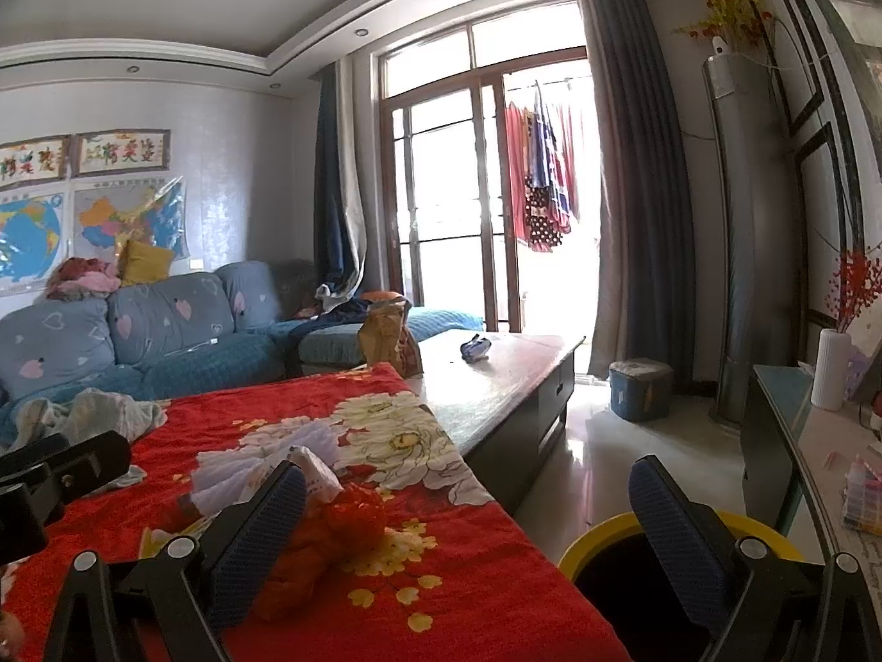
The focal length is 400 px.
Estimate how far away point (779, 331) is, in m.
1.374
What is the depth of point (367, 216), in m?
2.877
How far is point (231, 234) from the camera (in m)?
2.833
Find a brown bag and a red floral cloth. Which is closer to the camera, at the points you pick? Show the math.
Brown bag: at (386, 339), depth ~ 122.9 cm
Red floral cloth: at (454, 640), depth ~ 19.9 cm
Depths: 19.9 < 122.9
Closer: red floral cloth
